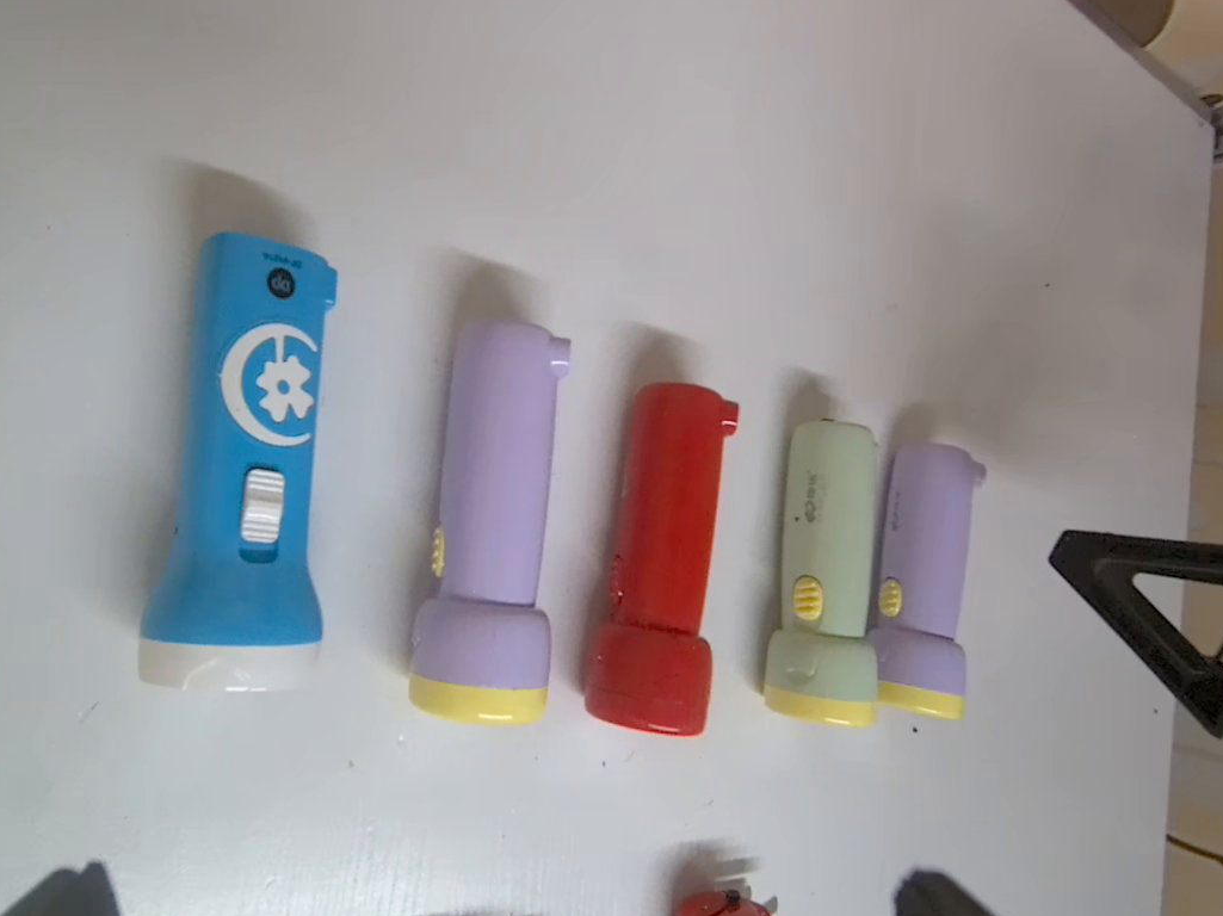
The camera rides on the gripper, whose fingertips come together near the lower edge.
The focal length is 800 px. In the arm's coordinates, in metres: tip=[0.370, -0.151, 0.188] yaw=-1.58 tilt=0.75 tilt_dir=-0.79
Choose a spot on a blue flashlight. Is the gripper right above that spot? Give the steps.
Blue flashlight: at (229, 633)
Going straight down, the gripper lands at: (228, 693)
Error right in the image ≈ 0.000 m
Error up in the image ≈ 0.014 m
Image right, in the arm's axes = (cos(yaw), sin(yaw)) = (cos(-1.58), sin(-1.58)) = (-0.009, -1.000)
Image up, in the arm's axes = (-sin(yaw), cos(yaw)) = (1.000, -0.009)
Move = error right × image right + error up × image up = 0.000 × (-0.009, -1.000) + 0.014 × (1.000, -0.009) = (0.014, 0.000) m
New position = tip + move = (0.370, -0.151) + (0.014, 0.000) = (0.384, -0.151) m
Distance to move = √(0.014² + 0.000²) = 0.014 m
Lined up (within 0.02 m)? 0.014 < 0.02, so yes
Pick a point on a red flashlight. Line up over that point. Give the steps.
Red flashlight: at (642, 679)
Going straight down, the gripper lands at: (228, 693)
Error right in the image ≈ 0.145 m
Error up in the image ≈ -0.015 m
Image right, in the arm's axes = (cos(yaw), sin(yaw)) = (cos(-1.58), sin(-1.58)) = (-0.009, -1.000)
Image up, in the arm's axes = (-sin(yaw), cos(yaw)) = (1.000, -0.009)
Move = error right × image right + error up × image up = 0.145 × (-0.009, -1.000) + (-0.015) × (1.000, -0.009) = (-0.016, -0.145) m
New position = tip + move = (0.370, -0.151) + (-0.016, -0.145) = (0.354, -0.296) m
Distance to move = √((-0.016)² + (-0.145)²) = 0.146 m
Lined up to begin with (within 0.02 m)? 0.146 ≥ 0.02, so no
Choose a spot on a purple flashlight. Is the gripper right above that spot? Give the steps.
Purple flashlight: at (483, 633)
Going straight down, the gripper lands at: (228, 693)
Error right in the image ≈ 0.078 m
Error up in the image ≈ 0.007 m
Image right, in the arm's axes = (cos(yaw), sin(yaw)) = (cos(-1.58), sin(-1.58)) = (-0.009, -1.000)
Image up, in the arm's axes = (-sin(yaw), cos(yaw)) = (1.000, -0.009)
Move = error right × image right + error up × image up = 0.078 × (-0.009, -1.000) + 0.007 × (1.000, -0.009) = (0.006, -0.078) m
New position = tip + move = (0.370, -0.151) + (0.006, -0.078) = (0.376, -0.229) m
Distance to move = √(0.006² + (-0.078)²) = 0.078 m
Lined up (within 0.02 m)? 0.078 ≥ 0.02, so no
